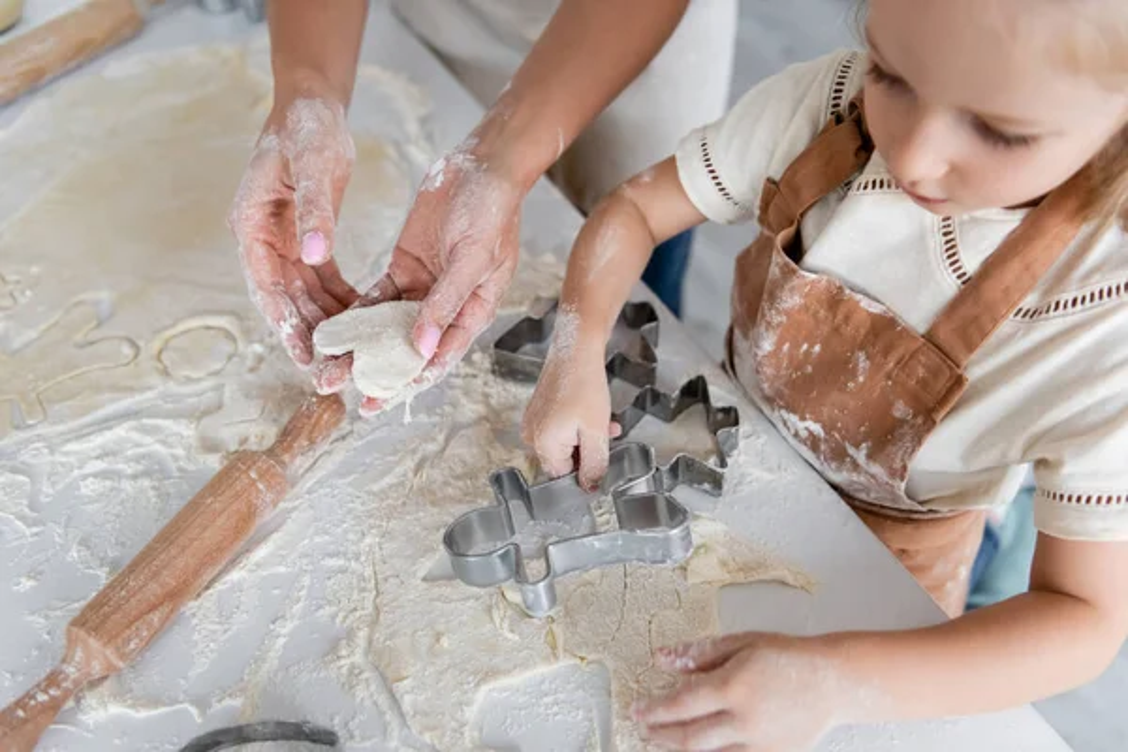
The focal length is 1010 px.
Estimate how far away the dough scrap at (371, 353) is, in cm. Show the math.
Edge pixels: (315, 350), (416, 350)
Actual size across the view ~ 8.4 cm
Size in pixels = 416 - 315 = 101 px
Distance from the camera = focal length * actual size / size in pixels = 1010 * 8.4 / 101 = 84.0 cm
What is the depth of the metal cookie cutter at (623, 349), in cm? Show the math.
Edge pixels: (494, 342), (656, 347)
Actual size across the view ~ 14.9 cm
Size in pixels = sqrt((656 - 494)**2 + (347 - 342)**2) = 162 px
Distance from the camera = focal length * actual size / size in pixels = 1010 * 14.9 / 162 = 92.9 cm
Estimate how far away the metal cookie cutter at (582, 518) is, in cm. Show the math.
Edge pixels: (454, 575), (723, 470)
Actual size across the view ~ 22.0 cm
Size in pixels = sqrt((723 - 454)**2 + (575 - 470)**2) = 289 px
Distance from the camera = focal length * actual size / size in pixels = 1010 * 22.0 / 289 = 76.9 cm
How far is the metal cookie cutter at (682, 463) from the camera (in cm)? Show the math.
Edge pixels: (616, 419), (739, 419)
Actual size across the view ~ 10.4 cm
Size in pixels = 739 - 616 = 123 px
Distance from the camera = focal length * actual size / size in pixels = 1010 * 10.4 / 123 = 85.4 cm
